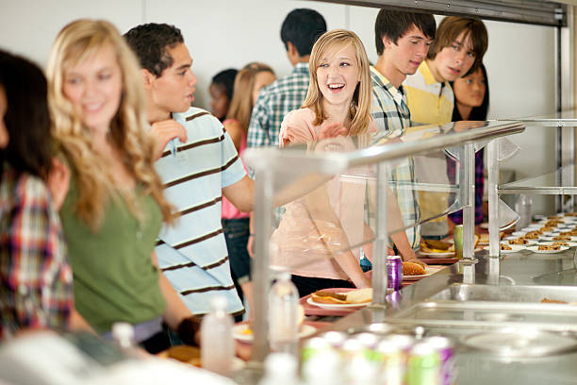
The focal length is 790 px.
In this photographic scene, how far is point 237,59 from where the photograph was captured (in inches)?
205

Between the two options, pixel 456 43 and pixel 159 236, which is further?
pixel 456 43

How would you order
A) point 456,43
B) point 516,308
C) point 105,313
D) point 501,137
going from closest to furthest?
point 105,313 → point 516,308 → point 501,137 → point 456,43

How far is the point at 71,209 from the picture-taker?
70.1 inches

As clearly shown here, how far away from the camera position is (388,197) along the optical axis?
2.28 metres

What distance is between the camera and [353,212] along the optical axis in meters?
2.31

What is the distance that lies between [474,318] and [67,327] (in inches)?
49.3

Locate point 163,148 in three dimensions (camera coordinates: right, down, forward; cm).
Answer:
(-39, -14, 247)

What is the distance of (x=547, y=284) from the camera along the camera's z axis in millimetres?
2719

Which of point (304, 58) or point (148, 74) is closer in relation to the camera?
point (148, 74)

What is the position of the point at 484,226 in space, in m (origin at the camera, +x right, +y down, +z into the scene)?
(1.18, 0.21, 4.77)

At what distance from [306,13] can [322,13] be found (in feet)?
0.94

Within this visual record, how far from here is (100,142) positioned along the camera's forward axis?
1.92 metres

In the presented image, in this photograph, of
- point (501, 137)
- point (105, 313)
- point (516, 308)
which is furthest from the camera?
point (501, 137)

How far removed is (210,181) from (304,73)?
248cm

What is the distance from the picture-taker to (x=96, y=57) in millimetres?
1862

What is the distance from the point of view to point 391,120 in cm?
372

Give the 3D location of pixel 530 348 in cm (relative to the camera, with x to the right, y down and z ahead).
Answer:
(62, 40, 201)

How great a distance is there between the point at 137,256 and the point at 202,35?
3135 millimetres

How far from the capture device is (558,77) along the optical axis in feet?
18.4

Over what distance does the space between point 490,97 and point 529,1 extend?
0.93m

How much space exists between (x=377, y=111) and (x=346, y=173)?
147 centimetres

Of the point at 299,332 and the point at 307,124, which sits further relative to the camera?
the point at 307,124
